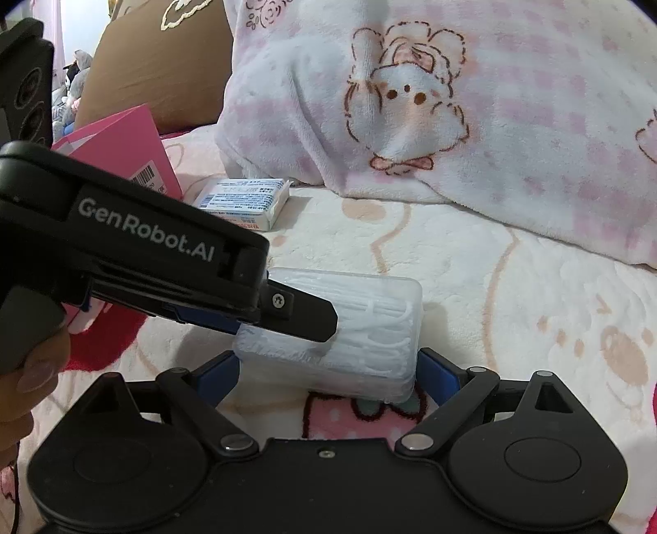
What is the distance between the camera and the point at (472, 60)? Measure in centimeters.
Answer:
15.5 cm
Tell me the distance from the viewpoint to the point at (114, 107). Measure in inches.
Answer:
15.9 in
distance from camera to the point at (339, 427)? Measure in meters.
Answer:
0.129 m
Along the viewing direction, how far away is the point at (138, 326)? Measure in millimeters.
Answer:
185 mm
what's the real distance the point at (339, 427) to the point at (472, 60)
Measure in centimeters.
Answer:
24.5 cm
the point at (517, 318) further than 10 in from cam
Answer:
no
